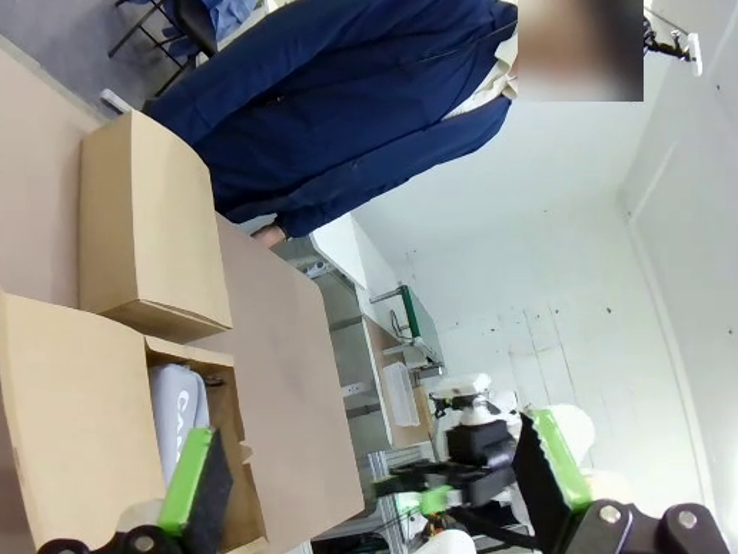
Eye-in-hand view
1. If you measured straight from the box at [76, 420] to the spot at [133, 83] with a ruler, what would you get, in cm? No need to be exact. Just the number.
214
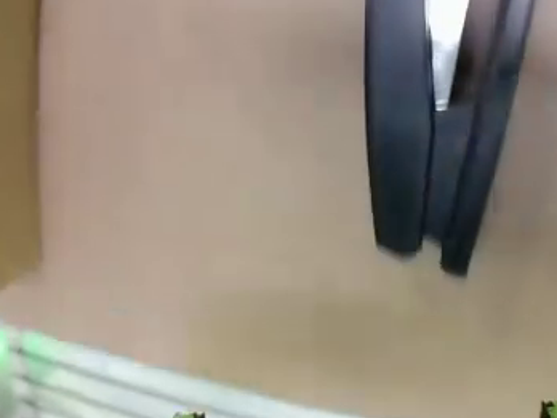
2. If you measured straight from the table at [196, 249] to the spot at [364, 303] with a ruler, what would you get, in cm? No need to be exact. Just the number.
7
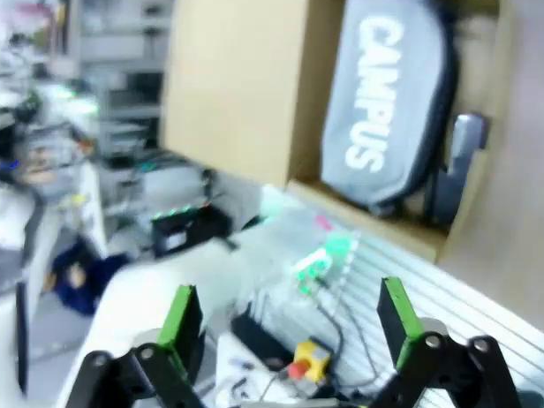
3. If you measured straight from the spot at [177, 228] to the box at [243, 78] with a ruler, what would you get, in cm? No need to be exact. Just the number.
172
